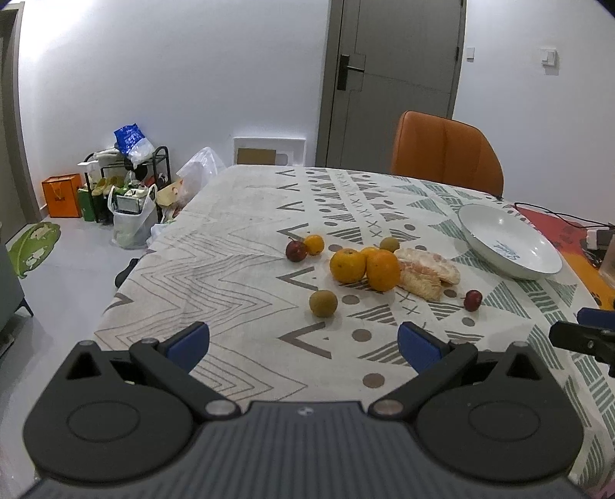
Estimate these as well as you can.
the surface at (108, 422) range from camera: 4.5 centimetres
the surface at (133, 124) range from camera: 151.4 centimetres
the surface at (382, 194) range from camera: 51.6 centimetres
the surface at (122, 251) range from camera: 149.5 centimetres
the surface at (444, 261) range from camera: 32.5 centimetres
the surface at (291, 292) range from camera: 28.7 centimetres
